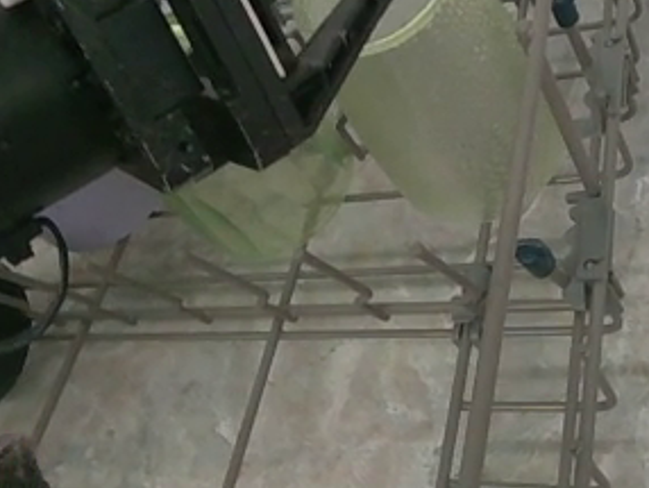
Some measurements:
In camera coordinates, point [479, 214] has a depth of 36 centimetres.
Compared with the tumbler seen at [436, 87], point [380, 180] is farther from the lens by 16 centimetres.
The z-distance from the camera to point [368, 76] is 29 centimetres.
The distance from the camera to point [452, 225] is 42 centimetres.
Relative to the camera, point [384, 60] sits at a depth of 28 centimetres.
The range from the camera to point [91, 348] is 49 centimetres.
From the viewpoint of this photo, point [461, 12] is 28 centimetres away.
